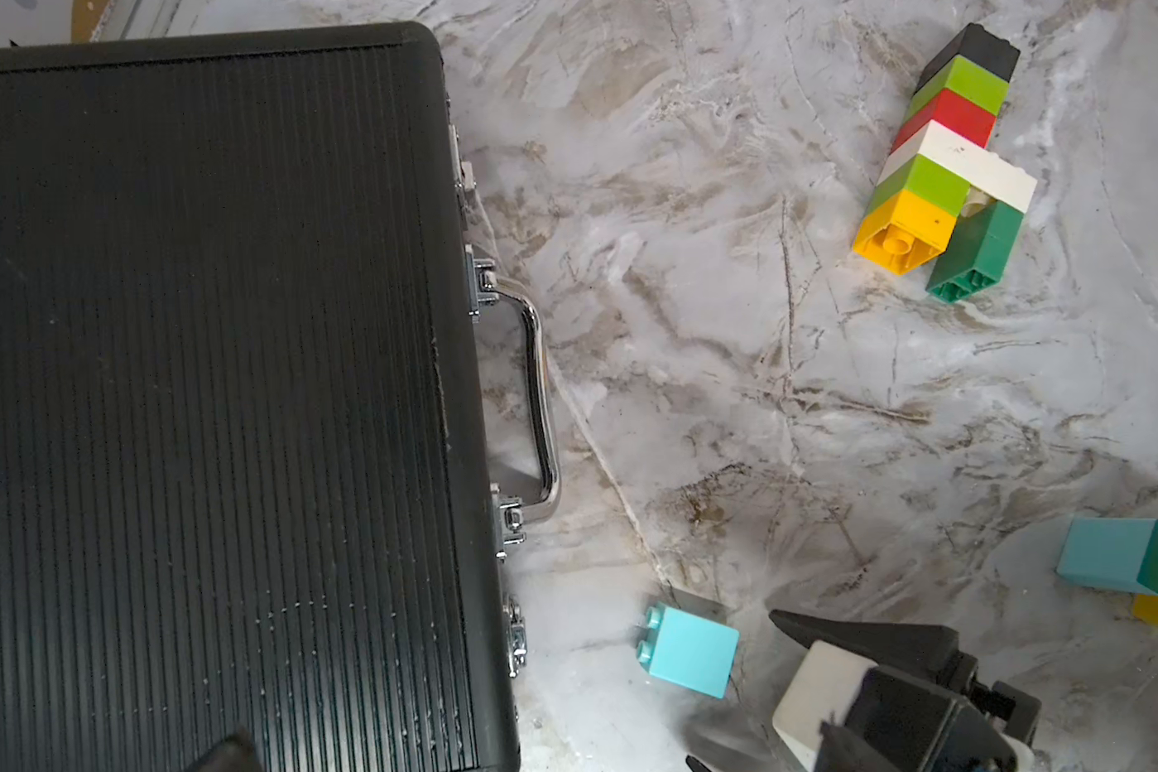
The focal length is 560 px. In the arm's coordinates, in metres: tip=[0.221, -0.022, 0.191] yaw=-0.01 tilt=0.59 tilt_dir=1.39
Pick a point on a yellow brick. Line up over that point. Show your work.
Yellow brick: pixel (906, 229)
Going straight down, the gripper lands at: (500, 621)
Error right in the picture ≈ 0.206 m
Error up in the picture ≈ 0.173 m
Picture right, in the arm's axes = (cos(yaw), sin(yaw)) = (cos(-0.01), sin(-0.01)) = (1.000, -0.010)
Picture up, in the arm's axes = (-sin(yaw), cos(yaw)) = (0.010, 1.000)
Move = error right × picture right + error up × picture up = 0.206 × (1.000, -0.010) + 0.173 × (0.010, 1.000) = (0.208, 0.171) m
Target = tip + move = (0.221, -0.022) + (0.208, 0.171) = (0.429, 0.149) m
Length of the move = √(0.208² + 0.171²) = 0.269 m
Lined up to begin with (within 0.02 m)? 0.269 ≥ 0.02, so no
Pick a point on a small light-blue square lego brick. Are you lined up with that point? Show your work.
Small light-blue square lego brick: pixel (686, 649)
Going straight down, the gripper lands at: (500, 621)
Error right in the picture ≈ 0.092 m
Error up in the picture ≈ -0.022 m
Picture right, in the arm's axes = (cos(yaw), sin(yaw)) = (cos(-0.01), sin(-0.01)) = (1.000, -0.010)
Picture up, in the arm's axes = (-sin(yaw), cos(yaw)) = (0.010, 1.000)
Move = error right × picture right + error up × picture up = 0.092 × (1.000, -0.010) + (-0.022) × (0.010, 1.000) = (0.092, -0.023) m
Target = tip + move = (0.221, -0.022) + (0.092, -0.023) = (0.313, -0.045) m
Length of the move = √(0.092² + (-0.023)²) = 0.095 m
Lined up (within 0.02 m)? 0.095 ≥ 0.02, so no
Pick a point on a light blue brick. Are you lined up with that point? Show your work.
Light blue brick: pixel (1105, 542)
Going straight down, the gripper lands at: (500, 621)
Error right in the picture ≈ 0.313 m
Error up in the picture ≈ 0.024 m
Picture right, in the arm's axes = (cos(yaw), sin(yaw)) = (cos(-0.01), sin(-0.01)) = (1.000, -0.010)
Picture up, in the arm's axes = (-sin(yaw), cos(yaw)) = (0.010, 1.000)
Move = error right × picture right + error up × picture up = 0.313 × (1.000, -0.010) + 0.024 × (0.010, 1.000) = (0.313, 0.021) m
Target = tip + move = (0.221, -0.022) + (0.313, 0.021) = (0.534, -0.001) m
Length of the move = √(0.313² + 0.021²) = 0.314 m
Lined up (within 0.02 m)? 0.314 ≥ 0.02, so no
